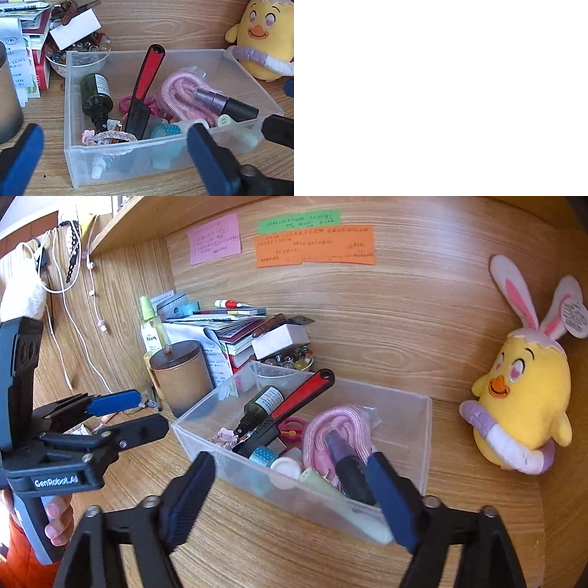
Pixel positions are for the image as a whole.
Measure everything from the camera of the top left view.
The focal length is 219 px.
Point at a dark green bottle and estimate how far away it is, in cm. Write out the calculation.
Location: (97, 95)
Opposite edges: (82, 106), (111, 99)
Apparent size = sqrt((111 - 82)**2 + (106 - 99)**2) = 30 px
True size ~ 3.9 cm
Distance = focal length * true size / apparent size = 219 * 3.9 / 30 = 28.5 cm
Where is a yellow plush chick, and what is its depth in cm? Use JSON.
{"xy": [270, 38], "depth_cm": 32.7}
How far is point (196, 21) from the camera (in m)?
0.43
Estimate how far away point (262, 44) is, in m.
0.34
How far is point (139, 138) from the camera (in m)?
0.24
